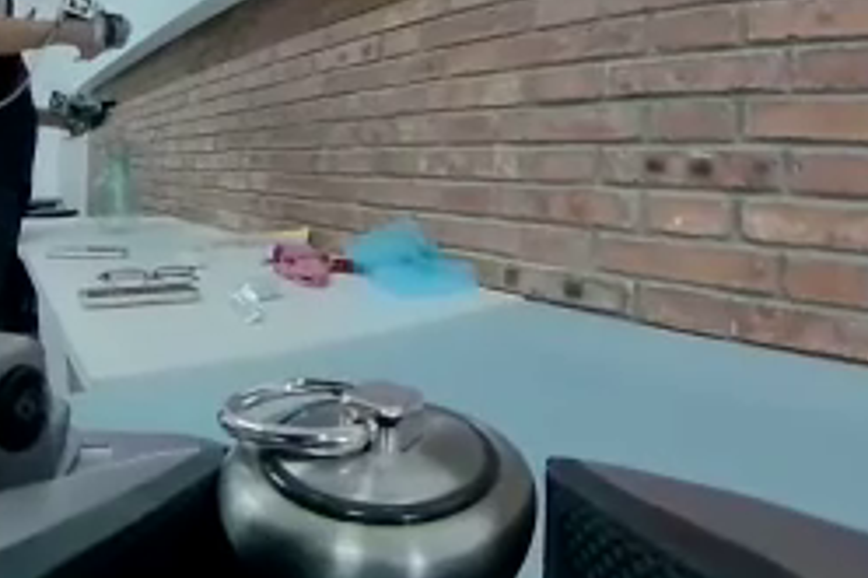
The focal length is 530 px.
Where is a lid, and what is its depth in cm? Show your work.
Location: (369, 453)
Endpoints: (260, 453), (495, 453)
Apparent size = 495 - 260 = 235 px
Physical size ≈ 3.7 cm
Depth = focal length × physical size / apparent size = 530 × 3.7 / 235 = 8.3 cm
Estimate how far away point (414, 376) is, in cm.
47.7
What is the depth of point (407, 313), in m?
0.67
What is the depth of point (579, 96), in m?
0.69
